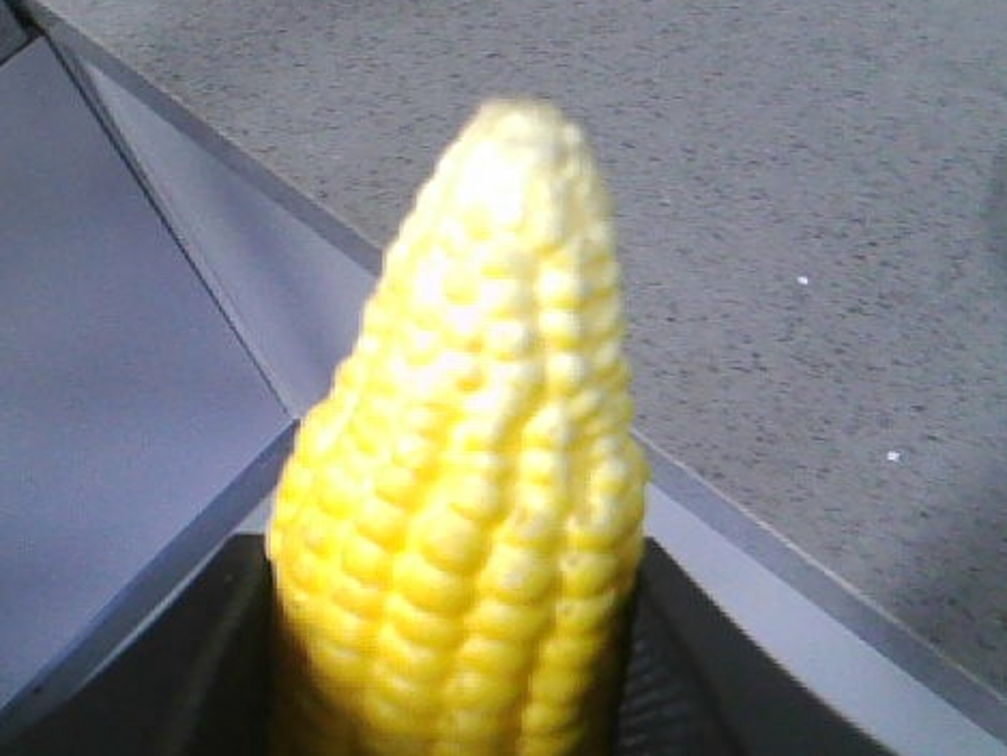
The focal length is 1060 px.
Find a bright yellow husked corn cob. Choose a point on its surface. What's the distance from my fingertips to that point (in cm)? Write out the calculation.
Where the fingertips would meet: at (448, 610), depth ≈ 12.0 cm
Bright yellow husked corn cob: at (458, 520), depth ≈ 9.8 cm
Forward = object depth - fingertip depth = 9.8 - 12.0 = -2.2 cm
Right of the fingertips ≈ 0.1 cm
Down from the fingertips ≈ -1.4 cm
Distance = √(forward² + right² + down²) = √((-2.2)² + 0.1² + (-1.4)²) = 2.6 cm
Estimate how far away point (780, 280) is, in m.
0.478
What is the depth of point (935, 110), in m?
0.507
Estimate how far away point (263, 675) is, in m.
0.103
